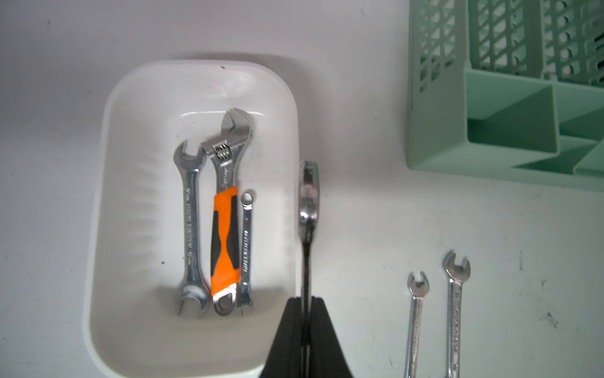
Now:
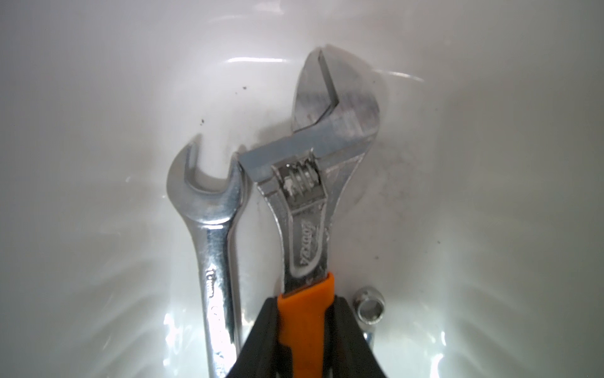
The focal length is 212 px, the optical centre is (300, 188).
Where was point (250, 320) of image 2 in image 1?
[200, 213]
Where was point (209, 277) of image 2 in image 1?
[182, 193]
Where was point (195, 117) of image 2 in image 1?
[175, 134]
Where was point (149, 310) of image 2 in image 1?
[155, 212]
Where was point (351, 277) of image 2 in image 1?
[243, 190]
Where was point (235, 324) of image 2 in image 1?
[193, 213]
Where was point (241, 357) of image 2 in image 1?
on the gripper
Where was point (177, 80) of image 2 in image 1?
[170, 120]
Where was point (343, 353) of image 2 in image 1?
on the gripper
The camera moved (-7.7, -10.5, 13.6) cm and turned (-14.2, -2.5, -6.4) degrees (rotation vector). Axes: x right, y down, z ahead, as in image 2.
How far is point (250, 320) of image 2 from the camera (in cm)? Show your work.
In image 1: (200, 213)
Lens distortion: small, but non-square pixels can throw off triangulation
Depth ≈ 10.3 cm
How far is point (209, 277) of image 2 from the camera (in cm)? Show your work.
In image 1: (182, 193)
Lens distortion: small
With the camera's turn undone = (182, 193) rotated by (14.2, 2.5, 6.4) degrees = (193, 127)
Disparity in y = 127 − 277 = -150 px
Pixels from centre = 127 − 188 = -61 px
Depth = (focal length × move down − pixels from centre × move ahead) ÷ disparity = (212 × (-10.5) − (-61) × 13.6) ÷ (-150) = (-2226 − (-829.6)) ÷ (-150) = -1396.4 ÷ (-150) = 9.3 cm
